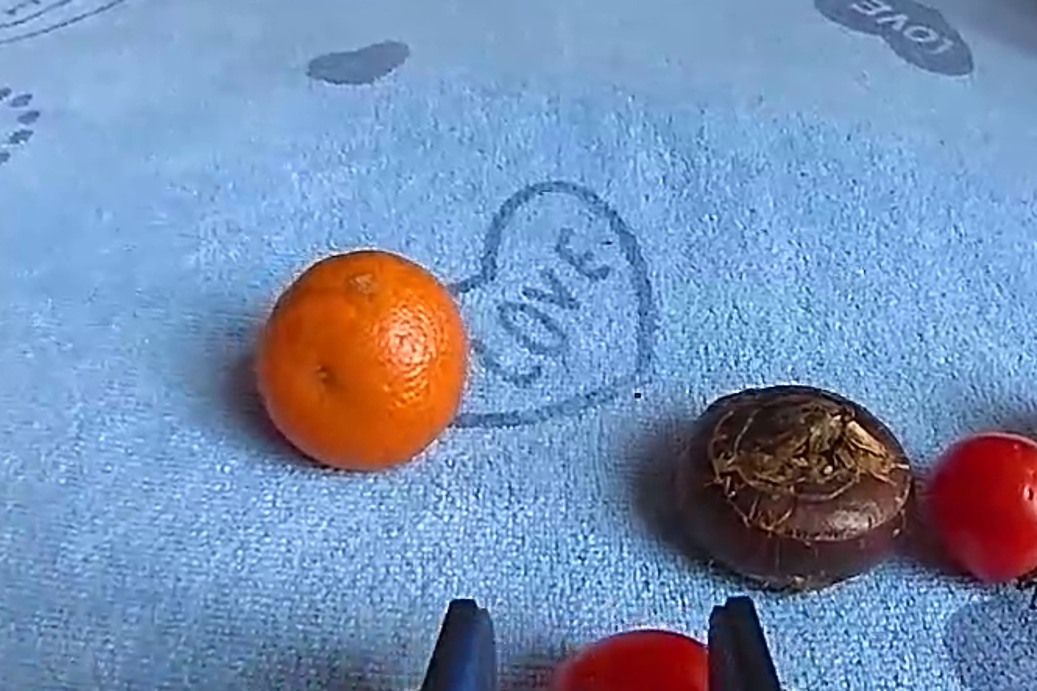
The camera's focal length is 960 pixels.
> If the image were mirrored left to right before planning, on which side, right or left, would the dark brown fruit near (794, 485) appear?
left
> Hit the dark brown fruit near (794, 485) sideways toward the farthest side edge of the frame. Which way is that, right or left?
left
